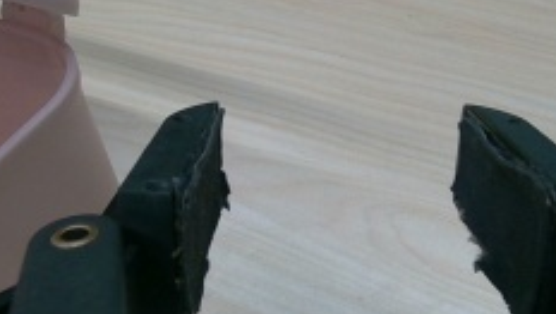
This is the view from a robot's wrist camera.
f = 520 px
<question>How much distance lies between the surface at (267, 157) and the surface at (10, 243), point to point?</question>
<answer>0.165 m</answer>
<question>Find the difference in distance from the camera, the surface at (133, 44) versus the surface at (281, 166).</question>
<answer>0.072 m</answer>
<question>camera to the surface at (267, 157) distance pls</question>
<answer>0.293 m</answer>
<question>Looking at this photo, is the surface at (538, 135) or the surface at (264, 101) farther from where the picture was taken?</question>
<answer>the surface at (264, 101)</answer>
